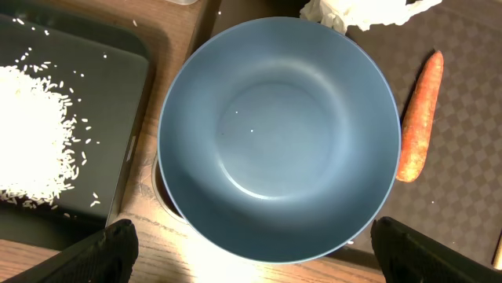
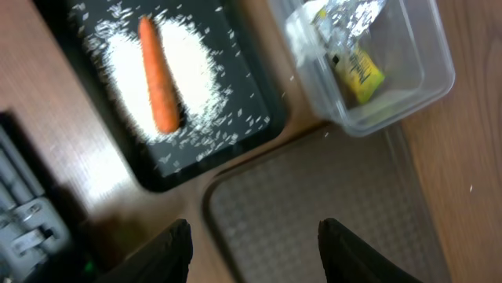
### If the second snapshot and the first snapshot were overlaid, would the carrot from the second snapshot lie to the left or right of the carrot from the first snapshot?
left

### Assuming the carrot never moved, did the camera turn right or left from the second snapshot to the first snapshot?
left

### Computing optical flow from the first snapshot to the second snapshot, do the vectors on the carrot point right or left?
left

